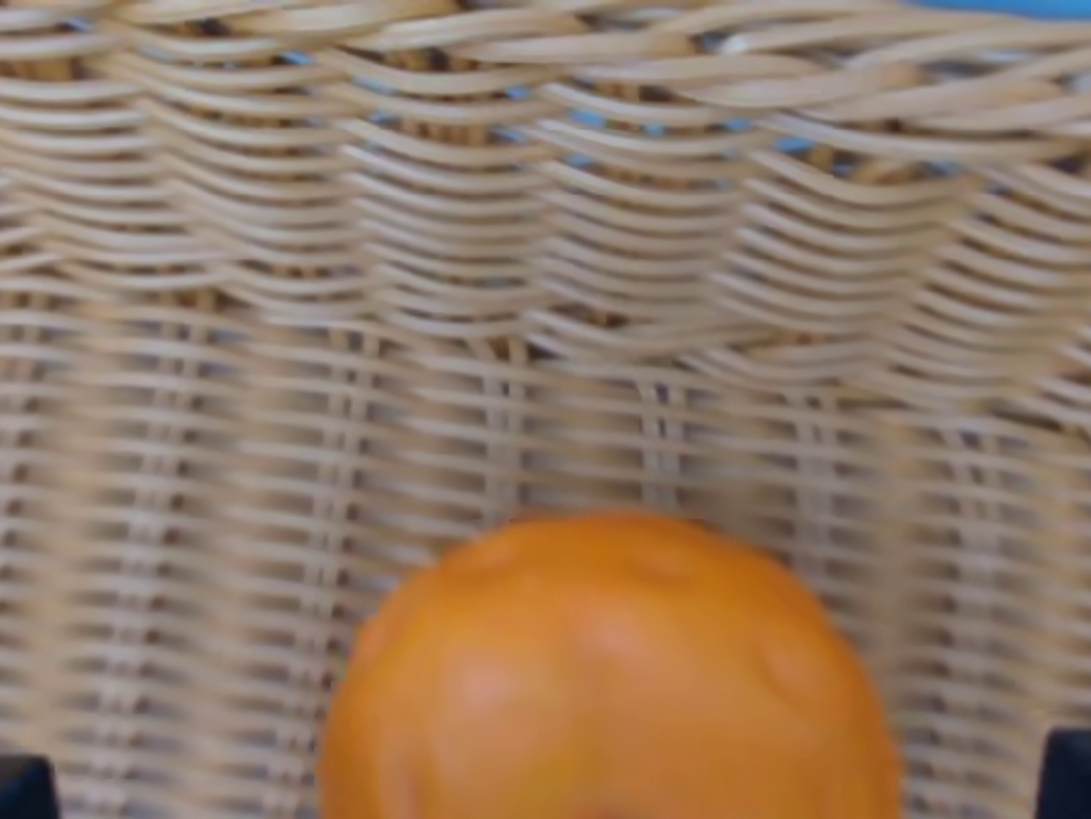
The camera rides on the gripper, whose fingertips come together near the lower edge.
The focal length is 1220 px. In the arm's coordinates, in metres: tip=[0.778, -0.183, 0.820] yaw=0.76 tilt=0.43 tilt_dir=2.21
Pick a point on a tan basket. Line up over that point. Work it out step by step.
Tan basket: pixel (240, 319)
Spot straight below the gripper: (542, 783)
Error right in the picture ≈ -0.042 m
Error up in the picture ≈ 0.060 m
Picture right, in the arm's axes = (cos(yaw), sin(yaw)) = (cos(0.76), sin(0.76)) = (0.725, 0.689)
Picture up, in the arm's axes = (-sin(yaw), cos(yaw)) = (-0.689, 0.725)
Move = error right · picture right + error up · picture up = -0.042 · (0.725, 0.689) + 0.060 · (-0.689, 0.725) = (-0.072, 0.015) m
Goal = tip + move = (0.778, -0.183) + (-0.072, 0.015) = (0.706, -0.168) m
Distance to move = √((-0.072)² + 0.015²) = 0.074 m
Lined up before the move (within 0.02 m)? 0.074 ≥ 0.02, so no
